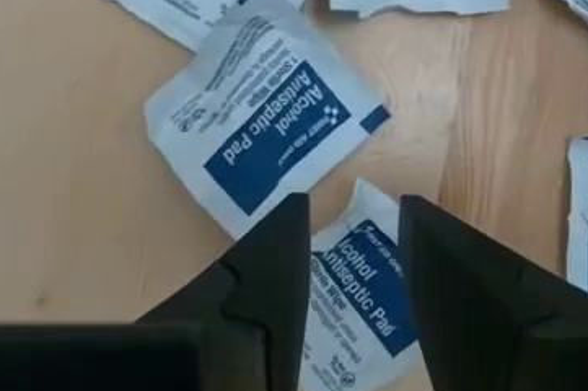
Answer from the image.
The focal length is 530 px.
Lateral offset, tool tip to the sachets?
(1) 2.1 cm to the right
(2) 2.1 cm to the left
(2) 2.1 cm to the left
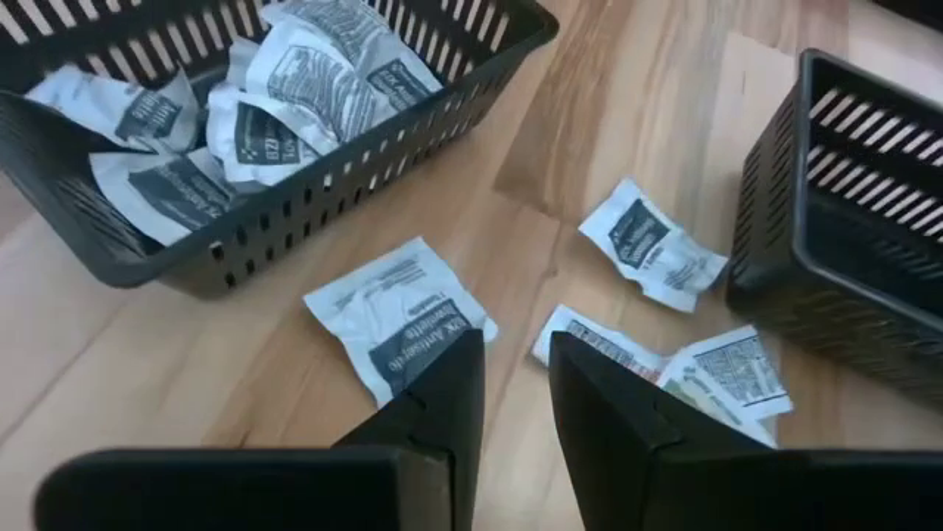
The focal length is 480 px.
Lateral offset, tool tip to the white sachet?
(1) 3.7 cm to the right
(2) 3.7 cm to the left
(2) 3.7 cm to the left
